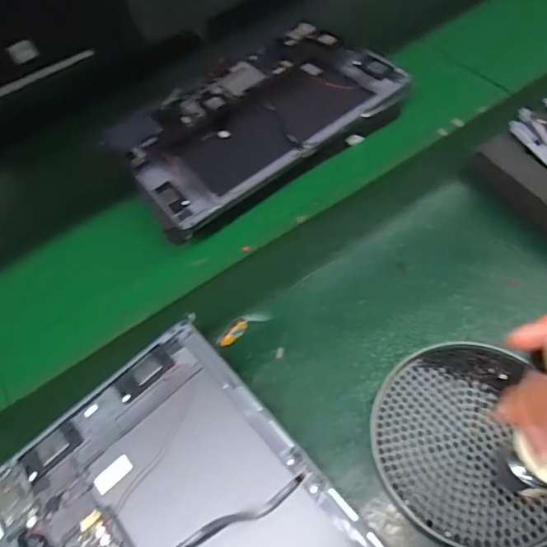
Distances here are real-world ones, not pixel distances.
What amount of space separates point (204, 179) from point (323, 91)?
145 millimetres

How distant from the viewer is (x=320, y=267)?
0.362 m

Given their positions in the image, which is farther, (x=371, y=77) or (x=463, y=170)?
(x=371, y=77)

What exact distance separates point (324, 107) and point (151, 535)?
36.0 cm

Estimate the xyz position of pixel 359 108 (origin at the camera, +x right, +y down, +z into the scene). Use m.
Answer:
(0.077, -0.147, 0.418)

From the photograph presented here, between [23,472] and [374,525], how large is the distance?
0.212 meters

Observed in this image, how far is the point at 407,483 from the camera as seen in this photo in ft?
0.887

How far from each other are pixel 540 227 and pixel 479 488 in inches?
7.74

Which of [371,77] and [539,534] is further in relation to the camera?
[371,77]

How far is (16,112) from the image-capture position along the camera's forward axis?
1.805 feet

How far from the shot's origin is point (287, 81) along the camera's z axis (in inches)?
18.09

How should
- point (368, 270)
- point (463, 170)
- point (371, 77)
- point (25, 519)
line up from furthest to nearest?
point (371, 77) → point (463, 170) → point (368, 270) → point (25, 519)

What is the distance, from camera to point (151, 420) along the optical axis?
29.6 cm

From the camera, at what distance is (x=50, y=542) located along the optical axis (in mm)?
265

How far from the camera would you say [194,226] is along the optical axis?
0.374m

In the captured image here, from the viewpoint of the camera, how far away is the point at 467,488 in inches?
10.46

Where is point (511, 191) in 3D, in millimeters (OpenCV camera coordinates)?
(189, -65, 371)

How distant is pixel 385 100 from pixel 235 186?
0.157m

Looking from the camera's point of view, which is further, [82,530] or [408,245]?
[408,245]

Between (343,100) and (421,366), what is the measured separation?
25.5cm

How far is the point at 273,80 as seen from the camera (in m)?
0.464

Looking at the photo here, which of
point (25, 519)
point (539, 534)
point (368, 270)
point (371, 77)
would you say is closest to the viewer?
point (539, 534)

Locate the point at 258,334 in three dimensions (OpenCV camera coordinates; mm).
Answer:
(-11, 45, 341)
